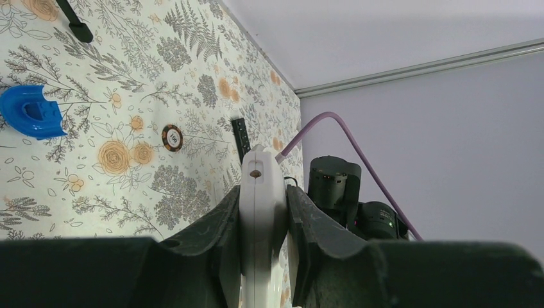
Q: distance between the round brown chip at 172,136 and the black bar at 240,136?
Answer:
Straight line: 186 millimeters.
Would a 70 millimeters slot accommodate the round brown chip at 172,136 widthwise?
Answer:
yes
what depth is the black bar at 240,136 at
Answer:
568 millimeters or so.
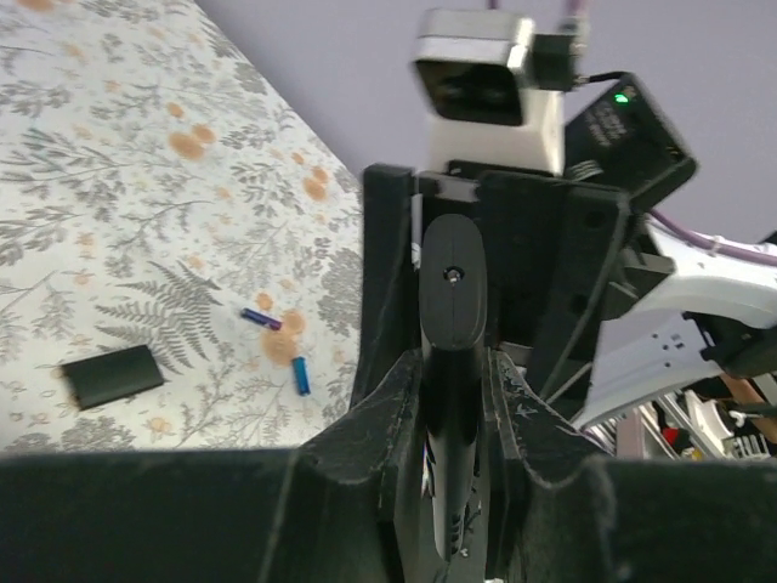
Q: distance between the small black cover at 113,375 and the purple battery at 261,318?
Answer:
Straight line: 160 millimeters.
Would a 67 millimeters slot accommodate the small black cover at 113,375 widthwise?
Answer:
yes
what depth is the purple battery at 261,318 at
Answer:
556 millimeters or so.
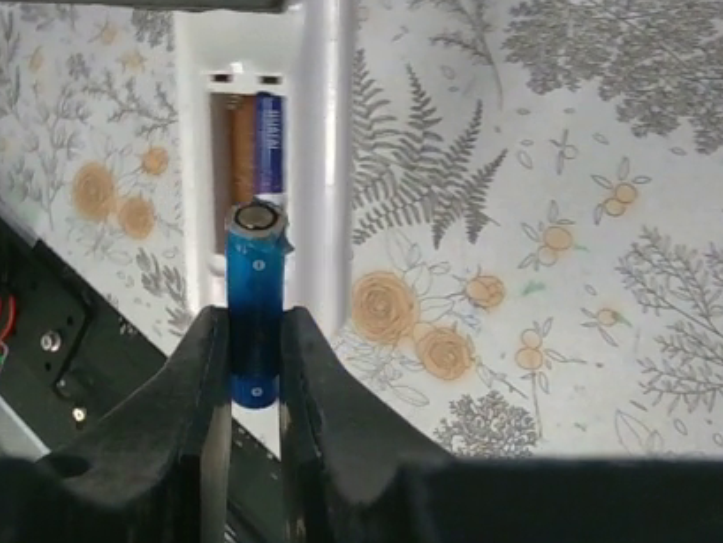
Q: distance between the blue battery at 253,278 and the white remote control at 322,4?
Answer:
Straight line: 82 millimeters.
what depth is the blue battery at 253,278 at
Answer:
133 millimeters or so.
